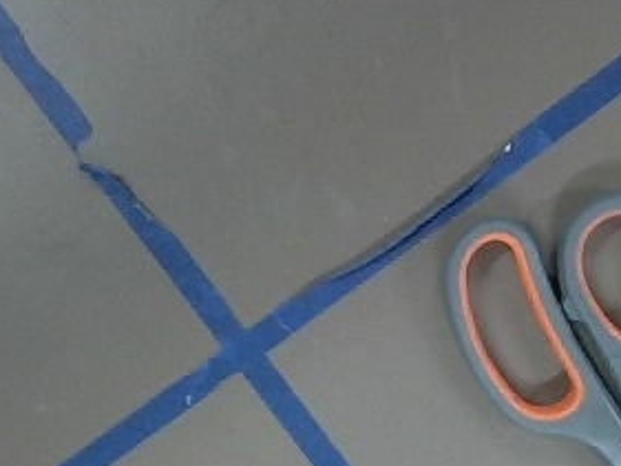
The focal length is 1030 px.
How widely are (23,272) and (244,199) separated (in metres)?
0.076

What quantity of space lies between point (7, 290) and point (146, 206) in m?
0.053

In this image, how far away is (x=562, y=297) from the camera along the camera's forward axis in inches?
12.78

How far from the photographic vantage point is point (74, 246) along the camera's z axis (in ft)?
1.103

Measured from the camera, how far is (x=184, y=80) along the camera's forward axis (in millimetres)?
330

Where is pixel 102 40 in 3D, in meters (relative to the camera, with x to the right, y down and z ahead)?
(-0.065, -0.060, 0.331)

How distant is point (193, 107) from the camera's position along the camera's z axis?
13.01 inches

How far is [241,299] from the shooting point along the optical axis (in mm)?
334

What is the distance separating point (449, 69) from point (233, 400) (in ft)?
0.418

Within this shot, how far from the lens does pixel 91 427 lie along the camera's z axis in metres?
0.340

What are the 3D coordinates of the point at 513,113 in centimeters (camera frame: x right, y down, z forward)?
(6.4, -3.8, 32.4)

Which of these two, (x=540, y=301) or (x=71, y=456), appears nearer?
(x=540, y=301)

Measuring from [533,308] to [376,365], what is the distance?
0.054 metres

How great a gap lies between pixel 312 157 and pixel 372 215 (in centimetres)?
2.6

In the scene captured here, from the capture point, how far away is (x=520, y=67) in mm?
323

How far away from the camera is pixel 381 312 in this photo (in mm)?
332

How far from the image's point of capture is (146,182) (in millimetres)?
333

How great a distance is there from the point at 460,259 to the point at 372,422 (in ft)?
0.207

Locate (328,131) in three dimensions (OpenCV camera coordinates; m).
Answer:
(0.006, -0.032, 0.328)
